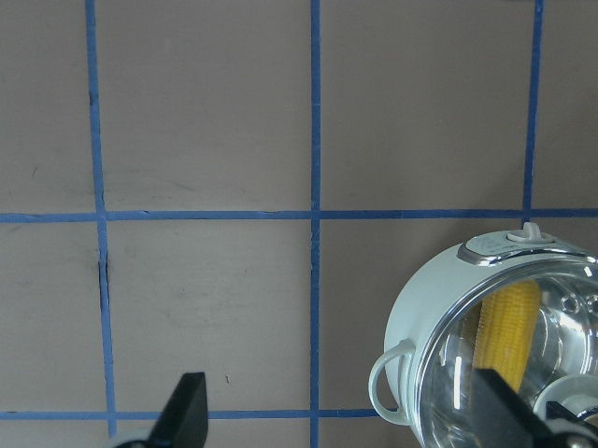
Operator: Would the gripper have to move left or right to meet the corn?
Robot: Right.
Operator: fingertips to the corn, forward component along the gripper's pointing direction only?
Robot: 9.5 in.
